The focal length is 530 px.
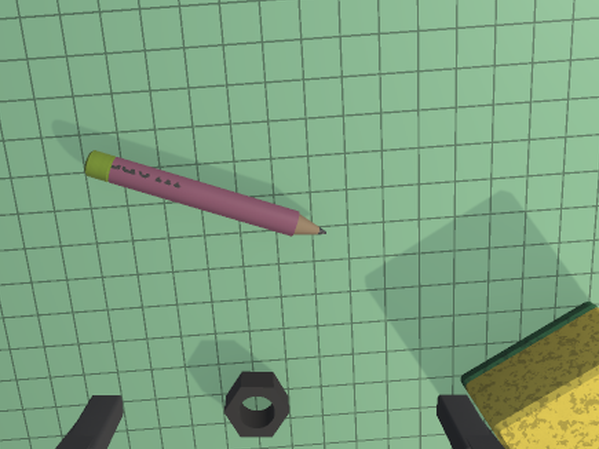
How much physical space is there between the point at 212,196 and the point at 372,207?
70mm

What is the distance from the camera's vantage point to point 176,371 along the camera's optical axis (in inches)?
9.85

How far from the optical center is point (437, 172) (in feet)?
0.764

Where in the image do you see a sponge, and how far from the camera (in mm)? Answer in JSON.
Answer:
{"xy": [562, 398], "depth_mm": 218}

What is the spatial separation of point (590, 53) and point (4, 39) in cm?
23.7

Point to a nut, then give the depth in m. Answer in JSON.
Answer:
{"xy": [251, 418], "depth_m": 0.252}

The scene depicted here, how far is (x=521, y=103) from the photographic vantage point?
227 millimetres

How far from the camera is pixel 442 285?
0.810 ft

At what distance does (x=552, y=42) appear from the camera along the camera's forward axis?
22.2 centimetres

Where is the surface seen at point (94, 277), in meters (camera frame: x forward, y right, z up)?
(0.236, -0.092, -0.024)

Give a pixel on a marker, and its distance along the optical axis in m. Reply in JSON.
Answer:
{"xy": [197, 194], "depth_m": 0.218}

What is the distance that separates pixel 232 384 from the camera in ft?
0.832

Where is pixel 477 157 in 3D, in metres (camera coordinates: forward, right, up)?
(0.232, 0.076, 0.029)

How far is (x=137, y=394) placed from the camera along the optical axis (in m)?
0.252

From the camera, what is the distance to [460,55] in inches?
8.69

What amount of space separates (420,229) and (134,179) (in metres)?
0.125

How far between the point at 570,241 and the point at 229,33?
0.175 metres
